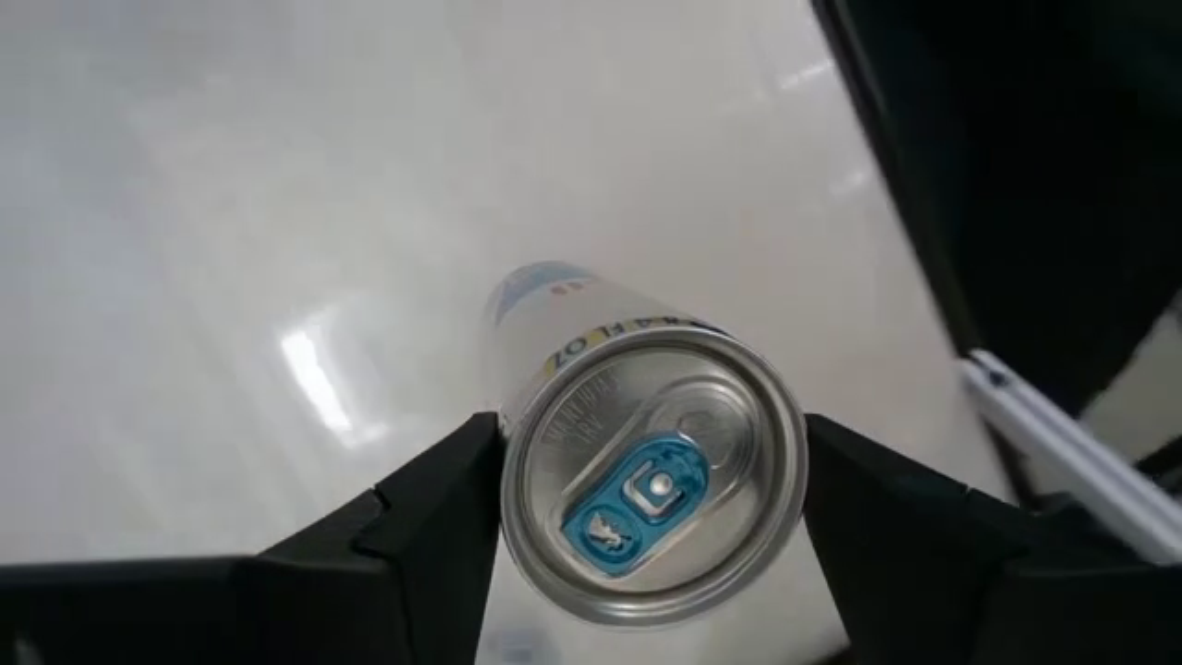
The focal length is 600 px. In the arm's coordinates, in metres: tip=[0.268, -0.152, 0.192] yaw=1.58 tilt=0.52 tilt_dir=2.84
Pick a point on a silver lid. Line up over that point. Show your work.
Silver lid: pixel (675, 381)
Where the gripper would land: (652, 442)
Error right in the picture ~ 0.001 m
Error up in the picture ~ 0.010 m
Picture right, in the arm's axes = (cos(yaw), sin(yaw)) = (cos(1.58), sin(1.58)) = (-0.009, 1.000)
Picture up, in the arm's axes = (-sin(yaw), cos(yaw)) = (-1.000, -0.009)
Move = error right * picture right + error up * picture up = 0.001 * (-0.009, 1.000) + 0.010 * (-1.000, -0.009) = (-0.010, 0.001) m
Goal = tip + move = (0.268, -0.152) + (-0.010, 0.001) = (0.258, -0.151) m
Distance to move = sqrt((-0.010)**2 + 0.001**2) = 0.010 m
Lined up already (within 0.02 m)? 0.010 < 0.02, so yes
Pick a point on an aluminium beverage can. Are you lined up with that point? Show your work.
Aluminium beverage can: pixel (654, 477)
Where the gripper would land: (652, 442)
Error right in the picture ~ -0.001 m
Error up in the picture ~ -0.006 m
Picture right, in the arm's axes = (cos(yaw), sin(yaw)) = (cos(1.58), sin(1.58)) = (-0.009, 1.000)
Picture up, in the arm's axes = (-sin(yaw), cos(yaw)) = (-1.000, -0.009)
Move = error right * picture right + error up * picture up = -0.001 * (-0.009, 1.000) + (-0.006) * (-1.000, -0.009) = (0.006, -0.001) m
Goal = tip + move = (0.268, -0.152) + (0.006, -0.001) = (0.274, -0.153) m
Distance to move = sqrt(0.006**2 + (-0.001)**2) = 0.006 m
Lined up (within 0.02 m)? 0.006 < 0.02, so yes
